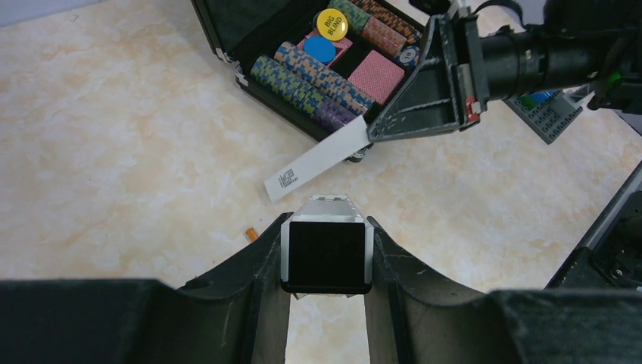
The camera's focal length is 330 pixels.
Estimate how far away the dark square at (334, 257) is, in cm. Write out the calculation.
Physical size ≈ 2.4 cm
Opposite edges: (289, 257), (364, 258)
Size in pixels = √((364 - 289)² + (258 - 257)²) = 75 px
Depth = focal length × physical size / size in pixels = 330 × 2.4 / 75 = 10.6 cm
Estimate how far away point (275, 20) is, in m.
0.479
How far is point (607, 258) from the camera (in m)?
0.473
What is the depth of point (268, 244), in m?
0.106
